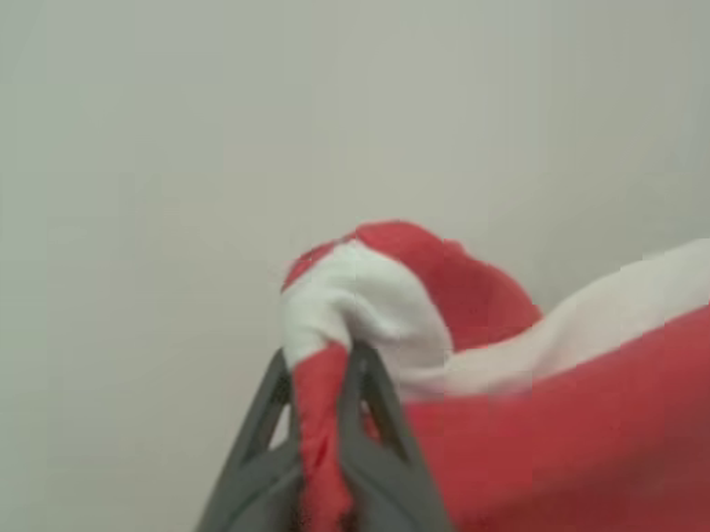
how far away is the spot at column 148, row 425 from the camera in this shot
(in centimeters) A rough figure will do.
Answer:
33 centimeters
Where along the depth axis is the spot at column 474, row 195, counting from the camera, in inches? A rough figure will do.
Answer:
16 inches
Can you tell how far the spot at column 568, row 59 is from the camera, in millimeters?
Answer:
498 millimeters
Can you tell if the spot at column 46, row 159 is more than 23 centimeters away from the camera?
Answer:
Yep
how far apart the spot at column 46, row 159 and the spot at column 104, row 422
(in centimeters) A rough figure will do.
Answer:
13 centimeters
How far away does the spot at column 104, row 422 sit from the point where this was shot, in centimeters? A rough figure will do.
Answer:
31 centimeters
